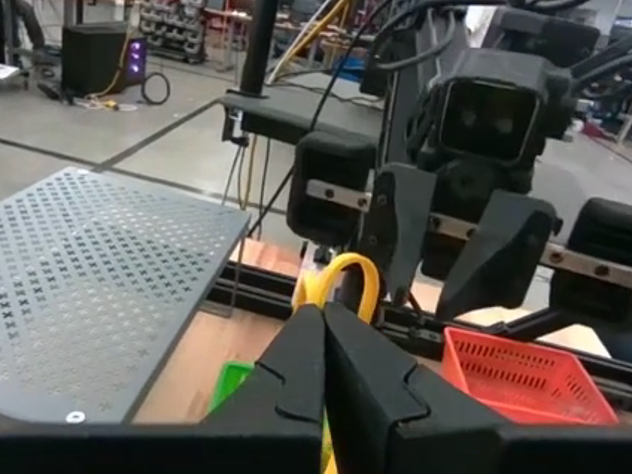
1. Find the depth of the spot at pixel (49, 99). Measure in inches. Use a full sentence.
From the viewpoint of this photo, the spot at pixel (49, 99) is 144.7 inches away.
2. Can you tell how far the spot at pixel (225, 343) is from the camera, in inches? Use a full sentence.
Looking through the camera, the spot at pixel (225, 343) is about 20.4 inches away.
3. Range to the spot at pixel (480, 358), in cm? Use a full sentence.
The depth of the spot at pixel (480, 358) is 55.5 centimetres.
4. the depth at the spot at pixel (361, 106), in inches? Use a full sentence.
The range from the camera to the spot at pixel (361, 106) is 42.6 inches.
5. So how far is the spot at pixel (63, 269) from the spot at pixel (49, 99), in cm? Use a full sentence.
Measured point to point, the spot at pixel (63, 269) and the spot at pixel (49, 99) are 400.8 centimetres apart.
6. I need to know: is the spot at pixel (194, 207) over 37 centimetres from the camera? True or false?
True
